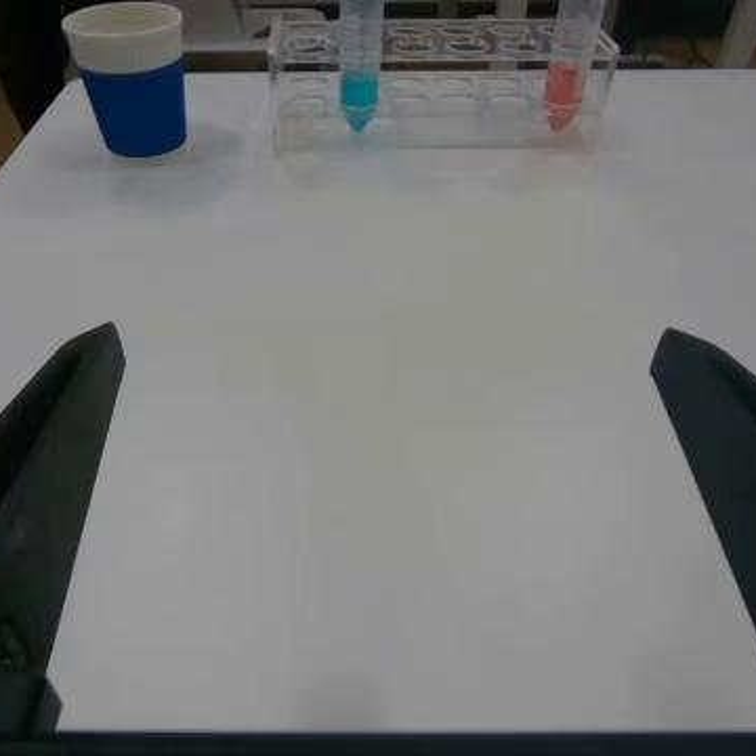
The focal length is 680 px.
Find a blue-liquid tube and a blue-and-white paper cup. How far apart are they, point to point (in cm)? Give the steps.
Blue-liquid tube: at (353, 32), depth: about 44.7 cm
Blue-and-white paper cup: at (129, 108), depth: about 44.8 cm
Offset in the image plane: about 15.7 cm
Depth offset = 44.8 - 44.7 = 0.1 cm
Straight-line distance = sqrt(offset in the image plane^2 + depth offset^2) = sqrt(15.7^2 + 0.1^2) = 15.7 cm
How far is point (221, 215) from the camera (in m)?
0.44
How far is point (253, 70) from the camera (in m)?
2.01
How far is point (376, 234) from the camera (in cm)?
41.9
